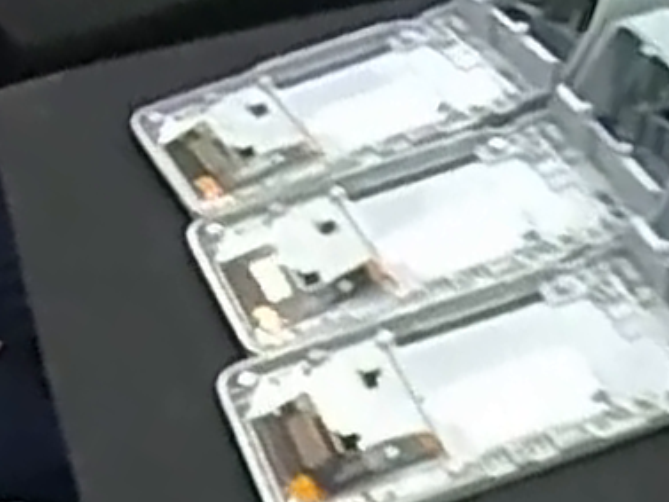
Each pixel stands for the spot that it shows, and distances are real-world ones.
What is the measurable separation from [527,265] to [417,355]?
0.199 feet

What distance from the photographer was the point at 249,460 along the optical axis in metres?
0.462

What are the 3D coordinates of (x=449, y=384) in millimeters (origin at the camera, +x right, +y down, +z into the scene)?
(40, 46, 487)

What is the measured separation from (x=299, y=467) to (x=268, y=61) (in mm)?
240

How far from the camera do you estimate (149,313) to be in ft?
1.691

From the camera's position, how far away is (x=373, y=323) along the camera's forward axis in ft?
1.665

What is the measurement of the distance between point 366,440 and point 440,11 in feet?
0.844

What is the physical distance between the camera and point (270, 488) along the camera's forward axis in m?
0.454

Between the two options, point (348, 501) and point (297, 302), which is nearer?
point (348, 501)

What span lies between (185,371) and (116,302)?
0.045m

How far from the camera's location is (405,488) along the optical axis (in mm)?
451

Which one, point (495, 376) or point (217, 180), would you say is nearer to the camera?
point (495, 376)

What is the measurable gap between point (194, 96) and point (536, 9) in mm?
169

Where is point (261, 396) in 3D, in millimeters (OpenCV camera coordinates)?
(-25, 50, 486)

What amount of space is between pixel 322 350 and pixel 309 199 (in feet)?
0.281

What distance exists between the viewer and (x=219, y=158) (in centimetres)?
58.8

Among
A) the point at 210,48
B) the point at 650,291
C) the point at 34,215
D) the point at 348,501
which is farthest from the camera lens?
the point at 210,48

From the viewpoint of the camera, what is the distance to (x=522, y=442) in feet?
1.505

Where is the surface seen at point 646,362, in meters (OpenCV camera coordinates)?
(0.108, 0.038, 0.484)

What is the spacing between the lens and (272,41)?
665 millimetres

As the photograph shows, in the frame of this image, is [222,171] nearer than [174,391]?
No

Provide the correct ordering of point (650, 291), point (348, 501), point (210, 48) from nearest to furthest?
point (348, 501) < point (650, 291) < point (210, 48)

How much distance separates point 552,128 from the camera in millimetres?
583
